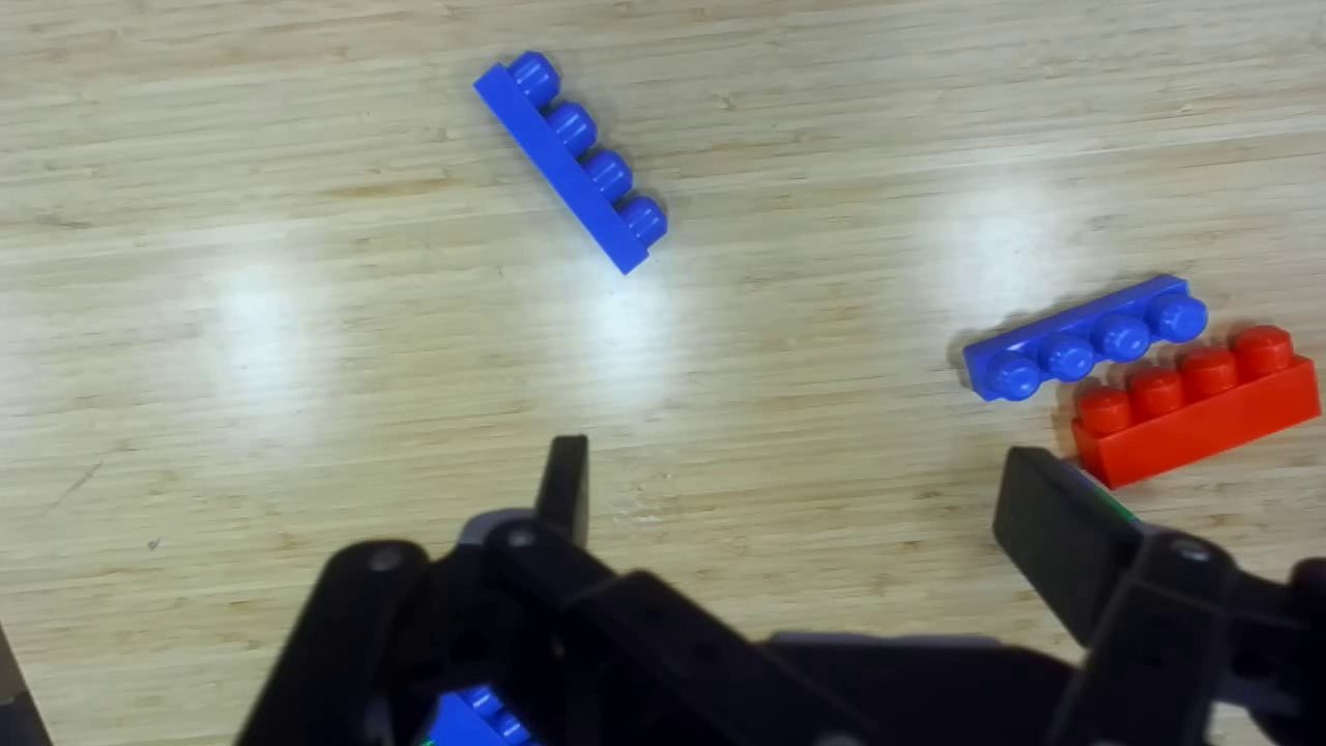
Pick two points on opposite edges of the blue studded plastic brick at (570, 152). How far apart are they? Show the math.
Real size ~ 12.1 cm
Opposite edges: (505, 66), (647, 252)
Apparent size = sqrt((647 - 505)**2 + (252 - 66)**2) = 234 px
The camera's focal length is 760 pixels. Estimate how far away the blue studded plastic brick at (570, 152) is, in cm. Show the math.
Depth = focal length * real size / apparent size = 760 * 12.1 / 234 = 39.3 cm
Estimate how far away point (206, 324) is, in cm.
45.9
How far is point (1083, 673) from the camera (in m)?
0.081
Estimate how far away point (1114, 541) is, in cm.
12.6
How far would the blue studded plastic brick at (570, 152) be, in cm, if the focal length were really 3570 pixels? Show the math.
Depth = focal length * real size / apparent size = 3570 * 12.1 / 234 = 184.6 cm
